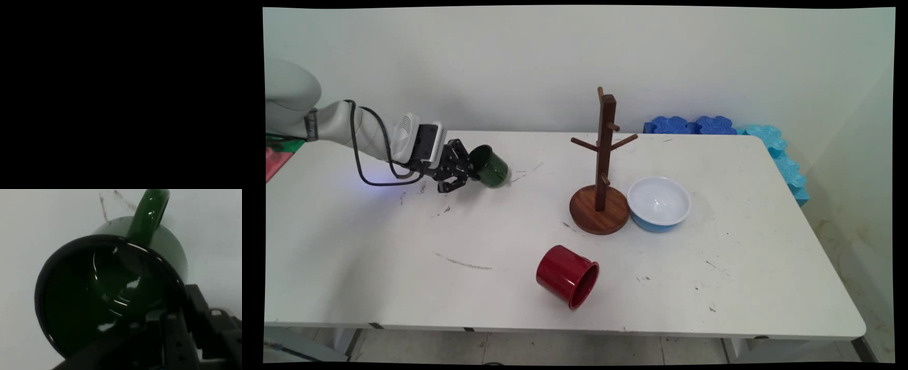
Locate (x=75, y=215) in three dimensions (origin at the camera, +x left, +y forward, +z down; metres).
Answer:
(0.040, 0.303, -0.057)

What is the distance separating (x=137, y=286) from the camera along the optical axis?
0.770 feet

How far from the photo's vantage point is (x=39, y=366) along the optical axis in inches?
13.14

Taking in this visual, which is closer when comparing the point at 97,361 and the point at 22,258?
the point at 97,361

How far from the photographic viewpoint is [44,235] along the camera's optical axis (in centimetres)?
31.8

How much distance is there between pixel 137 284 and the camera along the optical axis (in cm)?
23.4

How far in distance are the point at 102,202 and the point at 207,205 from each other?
3.44 inches

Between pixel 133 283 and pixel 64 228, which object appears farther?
pixel 64 228

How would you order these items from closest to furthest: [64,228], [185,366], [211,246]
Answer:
[185,366]
[211,246]
[64,228]

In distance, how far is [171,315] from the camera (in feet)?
0.491

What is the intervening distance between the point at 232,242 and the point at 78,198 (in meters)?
0.135

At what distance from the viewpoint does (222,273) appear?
260mm

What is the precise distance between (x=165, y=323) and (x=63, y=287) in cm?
9.3

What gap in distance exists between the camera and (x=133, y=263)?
232 mm

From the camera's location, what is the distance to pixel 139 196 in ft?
0.920

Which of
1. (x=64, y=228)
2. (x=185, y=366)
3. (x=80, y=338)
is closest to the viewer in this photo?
(x=185, y=366)

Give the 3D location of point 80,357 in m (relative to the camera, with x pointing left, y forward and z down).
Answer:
(0.015, 0.125, 0.028)

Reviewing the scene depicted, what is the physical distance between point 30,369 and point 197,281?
18.2cm

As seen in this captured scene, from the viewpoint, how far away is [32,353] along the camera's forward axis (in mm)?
337

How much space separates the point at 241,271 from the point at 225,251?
19 mm

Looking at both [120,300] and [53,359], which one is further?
[53,359]

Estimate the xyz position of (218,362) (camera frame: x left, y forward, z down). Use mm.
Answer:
(-33, 118, 28)

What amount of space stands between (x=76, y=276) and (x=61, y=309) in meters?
0.024
